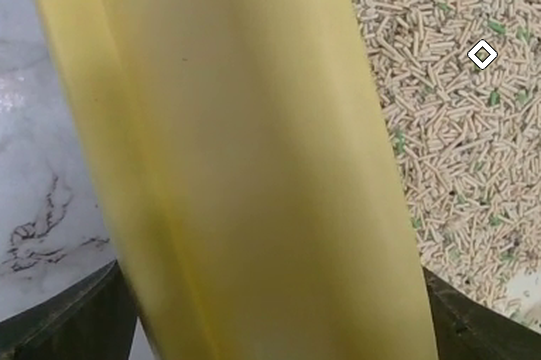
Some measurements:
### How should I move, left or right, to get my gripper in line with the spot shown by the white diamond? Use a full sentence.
In this image, the spot shown by the white diamond sits on the gripper's right.

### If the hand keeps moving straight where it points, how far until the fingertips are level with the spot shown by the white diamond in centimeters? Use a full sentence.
Depth-wise, along the approach, the spot shown by the white diamond lies in front of the fingers by 10.7 cm.

